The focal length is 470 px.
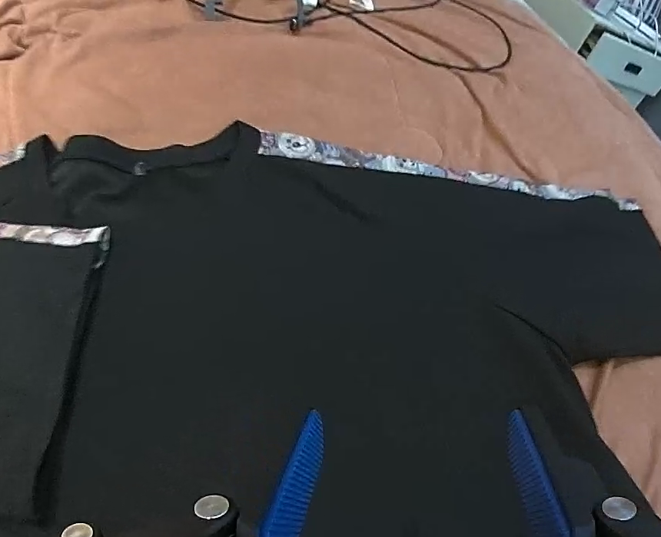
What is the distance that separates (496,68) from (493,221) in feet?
0.79

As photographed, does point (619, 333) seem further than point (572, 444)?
Yes

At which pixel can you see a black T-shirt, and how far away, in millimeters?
(293, 314), 286 millimeters

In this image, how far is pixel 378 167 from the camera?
389 mm

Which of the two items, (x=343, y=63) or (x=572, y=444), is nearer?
(x=572, y=444)

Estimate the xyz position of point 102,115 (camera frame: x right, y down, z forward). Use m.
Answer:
(-0.195, -0.127, 0.351)

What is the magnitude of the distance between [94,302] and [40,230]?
74 mm

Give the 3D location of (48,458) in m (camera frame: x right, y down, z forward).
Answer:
(-0.153, 0.094, 0.202)

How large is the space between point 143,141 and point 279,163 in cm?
11.4

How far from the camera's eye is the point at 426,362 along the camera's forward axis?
280 mm

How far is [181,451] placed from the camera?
22.4cm

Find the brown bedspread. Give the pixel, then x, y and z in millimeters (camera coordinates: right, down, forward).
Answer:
[330, 84], at (-5, -175, 429)

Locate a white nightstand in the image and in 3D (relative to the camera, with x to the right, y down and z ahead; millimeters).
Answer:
[623,44], at (803, -664, 1053)

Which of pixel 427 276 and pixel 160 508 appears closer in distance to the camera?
pixel 160 508

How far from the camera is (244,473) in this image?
0.22 metres

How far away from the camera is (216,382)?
0.25m

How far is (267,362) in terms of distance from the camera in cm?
26.5

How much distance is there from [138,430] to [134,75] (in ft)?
1.00

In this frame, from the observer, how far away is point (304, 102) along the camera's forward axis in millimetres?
412

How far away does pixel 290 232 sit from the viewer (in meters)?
0.33
